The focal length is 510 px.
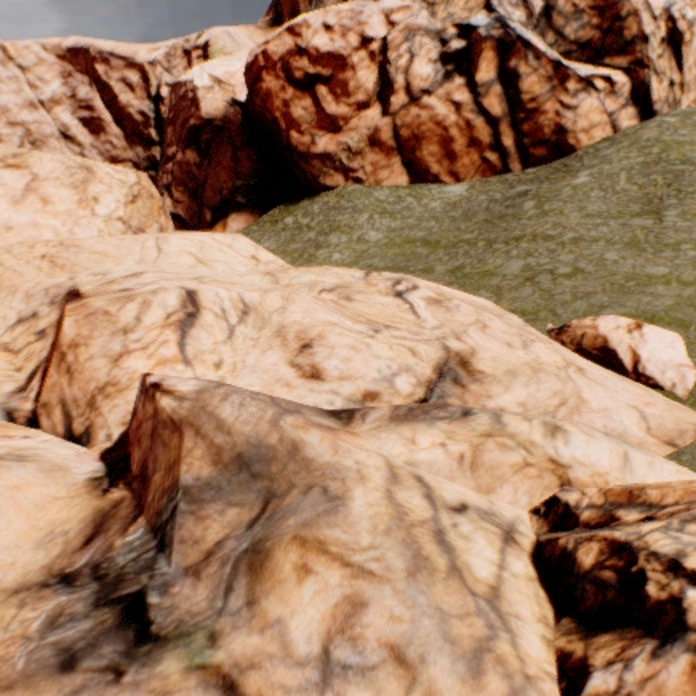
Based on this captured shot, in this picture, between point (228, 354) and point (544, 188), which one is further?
point (544, 188)

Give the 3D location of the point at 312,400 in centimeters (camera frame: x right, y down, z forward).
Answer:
(-69, 107, 1015)

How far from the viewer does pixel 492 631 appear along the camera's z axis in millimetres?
4427

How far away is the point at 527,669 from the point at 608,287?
15504mm

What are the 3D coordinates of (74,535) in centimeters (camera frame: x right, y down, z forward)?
(-390, 269, 725)

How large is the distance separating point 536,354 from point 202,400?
26.0ft

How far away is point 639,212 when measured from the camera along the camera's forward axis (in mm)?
22177

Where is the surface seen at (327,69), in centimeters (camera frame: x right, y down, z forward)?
(-134, -1821, 3456)

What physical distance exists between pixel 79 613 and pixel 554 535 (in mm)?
5644

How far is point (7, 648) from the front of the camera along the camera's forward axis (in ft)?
16.4

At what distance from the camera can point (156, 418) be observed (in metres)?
7.74

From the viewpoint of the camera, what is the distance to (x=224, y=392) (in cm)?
790

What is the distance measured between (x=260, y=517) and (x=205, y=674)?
1.94 metres

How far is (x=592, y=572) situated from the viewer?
5.07 meters

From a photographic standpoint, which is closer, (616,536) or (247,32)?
(616,536)

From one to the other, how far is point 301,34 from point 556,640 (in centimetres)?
3777

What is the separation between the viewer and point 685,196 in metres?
22.4

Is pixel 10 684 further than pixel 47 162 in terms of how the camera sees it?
No

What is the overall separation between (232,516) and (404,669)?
9.83 feet

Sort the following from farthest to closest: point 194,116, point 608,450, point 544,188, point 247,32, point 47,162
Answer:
point 247,32 → point 194,116 → point 544,188 → point 47,162 → point 608,450

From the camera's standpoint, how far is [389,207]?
3160cm

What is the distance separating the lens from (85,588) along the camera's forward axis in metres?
5.90

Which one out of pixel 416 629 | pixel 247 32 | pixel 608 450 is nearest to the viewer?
pixel 416 629
